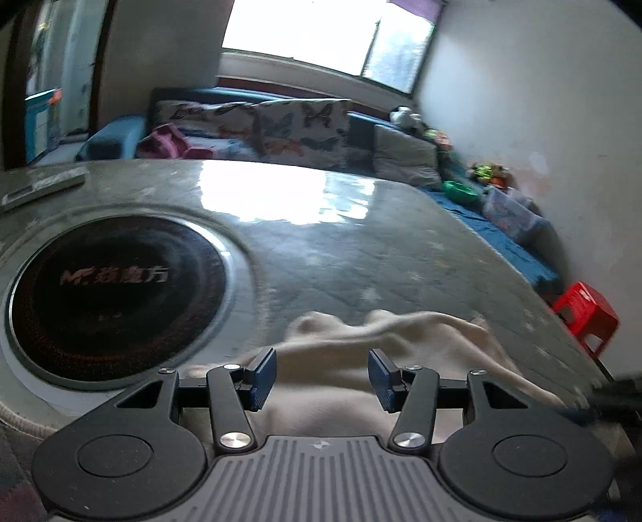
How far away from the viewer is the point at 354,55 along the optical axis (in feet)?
7.384

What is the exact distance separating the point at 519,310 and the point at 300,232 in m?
0.334

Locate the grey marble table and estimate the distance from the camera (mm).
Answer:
[321, 241], 363 mm

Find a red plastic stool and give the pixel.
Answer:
(586, 317)

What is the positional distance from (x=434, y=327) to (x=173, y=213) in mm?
321

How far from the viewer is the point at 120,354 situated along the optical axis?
0.575 ft

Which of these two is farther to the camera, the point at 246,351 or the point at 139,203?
the point at 139,203

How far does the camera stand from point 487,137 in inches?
79.10

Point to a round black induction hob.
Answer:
(112, 293)

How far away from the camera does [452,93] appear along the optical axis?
88.11 inches

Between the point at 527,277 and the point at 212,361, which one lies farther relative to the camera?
the point at 527,277

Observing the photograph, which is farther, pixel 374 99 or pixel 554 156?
pixel 374 99

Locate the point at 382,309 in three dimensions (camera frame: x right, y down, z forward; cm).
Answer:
(5.7, 2.6, 28.5)

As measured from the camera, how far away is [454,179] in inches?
86.41

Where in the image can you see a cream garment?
[385,341]

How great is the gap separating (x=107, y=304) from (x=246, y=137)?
1660 mm

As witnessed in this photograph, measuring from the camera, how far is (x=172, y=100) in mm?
1355

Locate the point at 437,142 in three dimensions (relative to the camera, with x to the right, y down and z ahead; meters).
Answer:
(0.991, -1.218, 2.251)

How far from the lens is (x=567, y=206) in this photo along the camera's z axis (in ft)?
4.863

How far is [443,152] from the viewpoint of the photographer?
2.240 meters

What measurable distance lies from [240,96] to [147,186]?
1.556 meters
